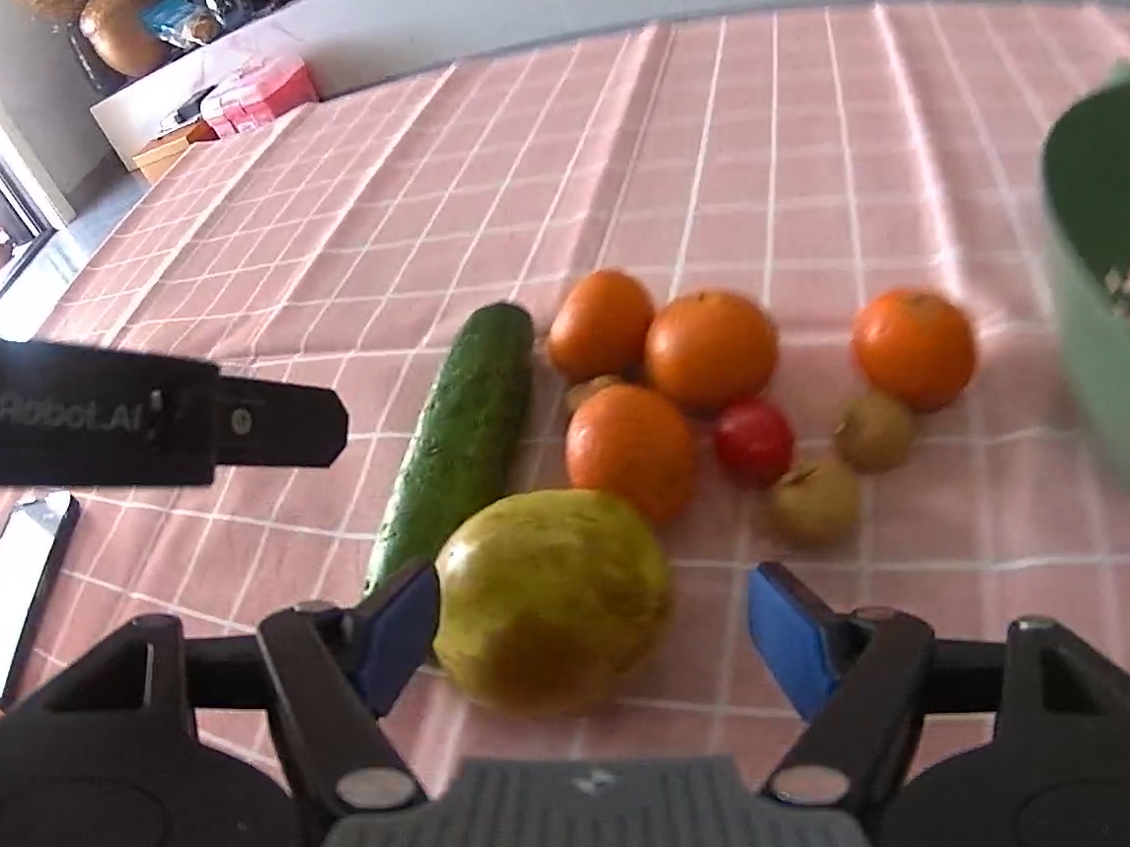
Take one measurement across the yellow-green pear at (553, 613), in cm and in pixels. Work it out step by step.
True size ≈ 5.8 cm
Edge pixels: (551, 712), (557, 489)
Apparent size = √((557 − 551)² + (712 − 489)²) = 223 px
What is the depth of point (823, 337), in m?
0.271
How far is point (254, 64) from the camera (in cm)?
181.5
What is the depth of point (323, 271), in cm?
41.1
